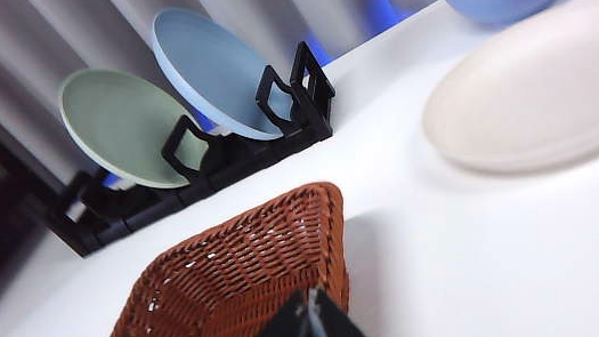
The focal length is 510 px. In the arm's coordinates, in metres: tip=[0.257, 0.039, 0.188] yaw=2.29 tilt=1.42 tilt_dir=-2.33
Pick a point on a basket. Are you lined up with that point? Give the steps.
Basket: at (234, 295)
Where the gripper would land if it went straight down: below the picture
Error right in the picture ≈ -0.155 m
Error up in the picture ≈ 0.236 m
Picture right, in the arm's axes = (cos(yaw), sin(yaw)) = (cos(2.29), sin(2.29)) = (-0.659, 0.752)
Picture up, in the arm's axes = (-sin(yaw), cos(yaw)) = (-0.752, -0.659)
Move = error right * picture right + error up * picture up = -0.155 * (-0.659, 0.752) + 0.236 * (-0.752, -0.659) = (-0.075, -0.272) m
New position = tip + move = (0.257, 0.039) + (-0.075, -0.272) = (0.182, -0.233) m
Length of the move = sqrt((-0.075)^2 + (-0.272)^2) = 0.282 m
Lined up (within 0.02 m)? 0.282 >= 0.02, so no
